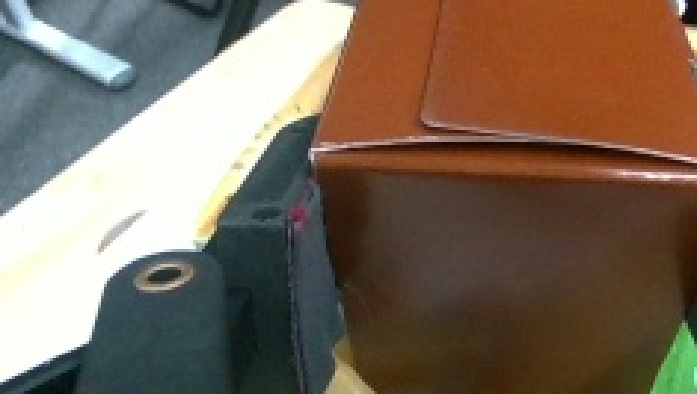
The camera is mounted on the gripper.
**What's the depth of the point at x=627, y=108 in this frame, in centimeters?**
8.1 cm

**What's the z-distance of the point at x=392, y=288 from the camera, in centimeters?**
9.4 cm

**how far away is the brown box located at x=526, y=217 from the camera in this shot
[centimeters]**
8.1 cm

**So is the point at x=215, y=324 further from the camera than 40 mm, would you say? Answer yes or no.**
yes

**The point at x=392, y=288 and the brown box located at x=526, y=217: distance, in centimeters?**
2.3 cm

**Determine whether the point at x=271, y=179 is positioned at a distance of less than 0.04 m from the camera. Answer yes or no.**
no

